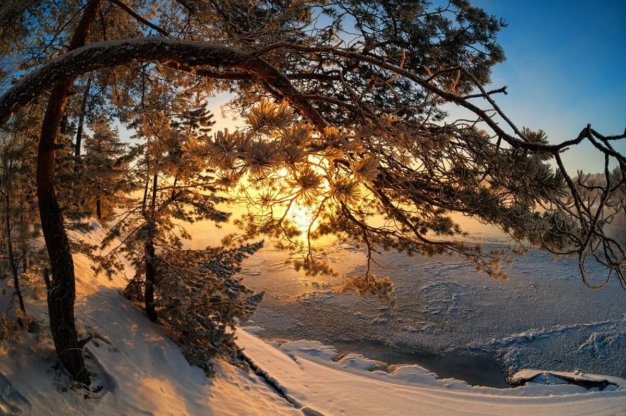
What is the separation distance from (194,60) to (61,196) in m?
5.69

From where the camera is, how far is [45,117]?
12.9 feet

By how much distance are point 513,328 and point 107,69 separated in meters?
15.6

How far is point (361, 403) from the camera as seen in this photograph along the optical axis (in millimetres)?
7785

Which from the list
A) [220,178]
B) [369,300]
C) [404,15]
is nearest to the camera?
[220,178]

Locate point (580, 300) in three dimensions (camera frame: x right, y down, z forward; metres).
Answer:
(12.71, 4.40, 15.57)

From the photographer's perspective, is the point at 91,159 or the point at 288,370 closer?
the point at 91,159

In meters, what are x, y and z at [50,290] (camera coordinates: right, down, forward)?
(-3.30, 1.04, 4.12)

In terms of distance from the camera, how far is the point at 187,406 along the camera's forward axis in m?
5.48

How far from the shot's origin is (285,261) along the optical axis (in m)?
5.53

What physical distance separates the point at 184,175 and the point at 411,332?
1025cm

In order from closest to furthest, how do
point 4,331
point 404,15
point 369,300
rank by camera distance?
point 4,331 < point 404,15 < point 369,300

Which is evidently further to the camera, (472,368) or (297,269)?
(472,368)

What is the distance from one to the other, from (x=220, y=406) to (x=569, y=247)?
6.01 meters

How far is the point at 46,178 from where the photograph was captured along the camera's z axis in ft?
12.9

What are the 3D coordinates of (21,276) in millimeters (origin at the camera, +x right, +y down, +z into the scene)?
(-4158, 979, 4676)

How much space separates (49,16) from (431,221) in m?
6.85

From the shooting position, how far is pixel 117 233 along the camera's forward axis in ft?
23.7

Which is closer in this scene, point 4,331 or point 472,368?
point 4,331

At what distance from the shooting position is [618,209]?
6.54 ft

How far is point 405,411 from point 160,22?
919 centimetres

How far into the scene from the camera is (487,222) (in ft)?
10.7

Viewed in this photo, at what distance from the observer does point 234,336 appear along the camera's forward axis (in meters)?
8.78
